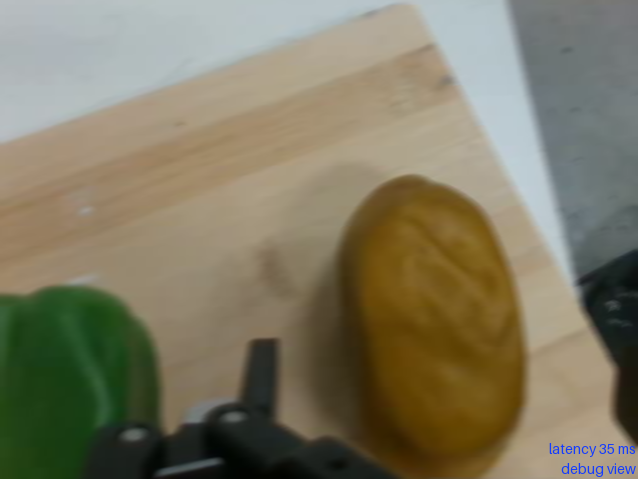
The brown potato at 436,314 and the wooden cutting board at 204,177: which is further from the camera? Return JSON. {"value": "wooden cutting board"}
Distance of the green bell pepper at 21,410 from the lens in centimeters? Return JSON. {"value_cm": 18.6}
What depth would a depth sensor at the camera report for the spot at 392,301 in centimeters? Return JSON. {"value_cm": 20.9}
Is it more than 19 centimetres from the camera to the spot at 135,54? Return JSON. {"value": true}
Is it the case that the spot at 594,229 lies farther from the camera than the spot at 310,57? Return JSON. {"value": true}
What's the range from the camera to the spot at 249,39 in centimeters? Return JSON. {"value_cm": 30.5}
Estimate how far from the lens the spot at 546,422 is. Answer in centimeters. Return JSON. {"value_cm": 25.5}
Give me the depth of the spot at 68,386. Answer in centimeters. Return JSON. {"value_cm": 18.9}
